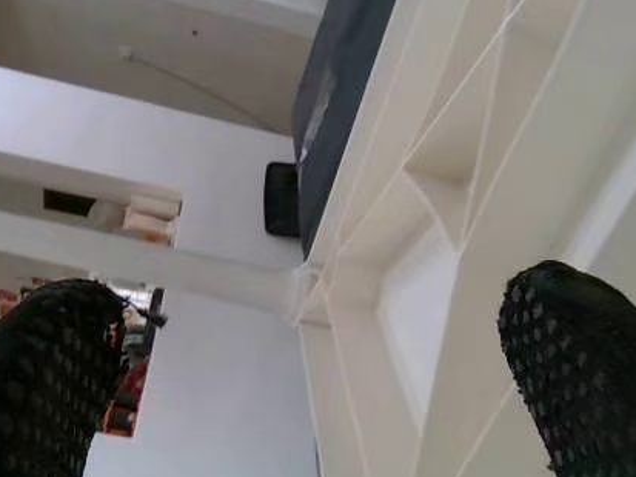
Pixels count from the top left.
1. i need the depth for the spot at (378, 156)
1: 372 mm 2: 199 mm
1
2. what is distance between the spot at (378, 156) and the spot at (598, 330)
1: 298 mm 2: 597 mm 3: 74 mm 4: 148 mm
1
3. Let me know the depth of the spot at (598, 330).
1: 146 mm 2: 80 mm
2
